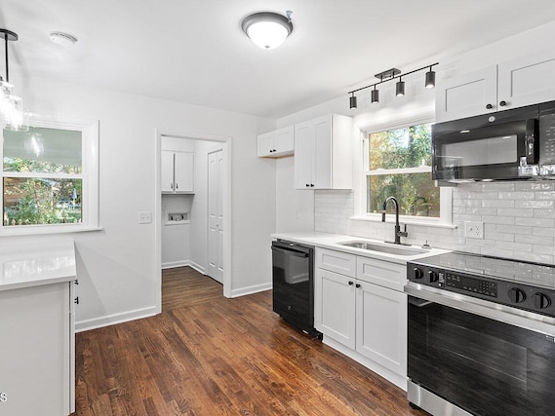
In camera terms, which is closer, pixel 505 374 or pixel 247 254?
pixel 505 374

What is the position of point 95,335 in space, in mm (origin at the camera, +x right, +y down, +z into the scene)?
(-1800, 1263, 3182)

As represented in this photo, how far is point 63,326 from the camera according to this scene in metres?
1.84

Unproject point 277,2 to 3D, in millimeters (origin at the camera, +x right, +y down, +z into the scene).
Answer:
(2, -1189, 1825)

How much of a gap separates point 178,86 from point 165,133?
2.30 ft

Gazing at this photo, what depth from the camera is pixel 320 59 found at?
2568 millimetres

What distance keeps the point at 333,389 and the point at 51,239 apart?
292cm

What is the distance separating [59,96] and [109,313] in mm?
2260

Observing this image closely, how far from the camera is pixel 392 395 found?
2157 millimetres

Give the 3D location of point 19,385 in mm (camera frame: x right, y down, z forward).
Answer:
(-1385, 953, 1740)

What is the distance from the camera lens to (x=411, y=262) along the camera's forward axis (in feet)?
6.79

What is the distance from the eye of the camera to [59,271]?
1.93 m

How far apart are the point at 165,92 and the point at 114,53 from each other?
0.93 m

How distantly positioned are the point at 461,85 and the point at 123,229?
343cm

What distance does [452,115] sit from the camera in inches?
85.8

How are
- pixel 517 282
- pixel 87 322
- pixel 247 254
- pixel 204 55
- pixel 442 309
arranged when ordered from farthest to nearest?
pixel 247 254 → pixel 87 322 → pixel 204 55 → pixel 442 309 → pixel 517 282

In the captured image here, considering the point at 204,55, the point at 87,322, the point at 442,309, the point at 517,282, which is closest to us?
the point at 517,282

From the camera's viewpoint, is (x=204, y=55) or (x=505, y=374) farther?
(x=204, y=55)

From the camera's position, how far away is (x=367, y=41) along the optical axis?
2.25m

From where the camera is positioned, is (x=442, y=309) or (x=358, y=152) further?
(x=358, y=152)

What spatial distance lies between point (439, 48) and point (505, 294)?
1.81 m

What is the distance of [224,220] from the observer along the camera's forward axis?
4277mm

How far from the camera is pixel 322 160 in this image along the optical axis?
3313 millimetres
